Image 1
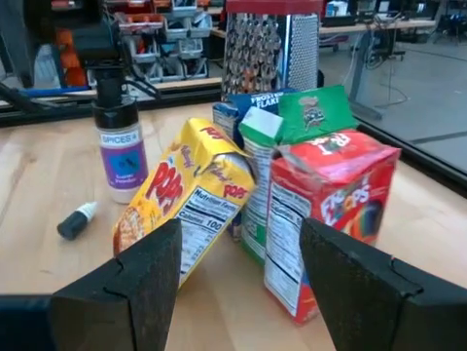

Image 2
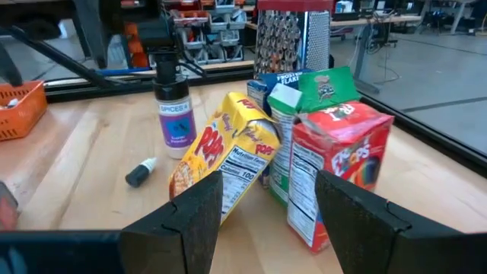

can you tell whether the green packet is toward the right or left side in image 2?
right

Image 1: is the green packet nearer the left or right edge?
right

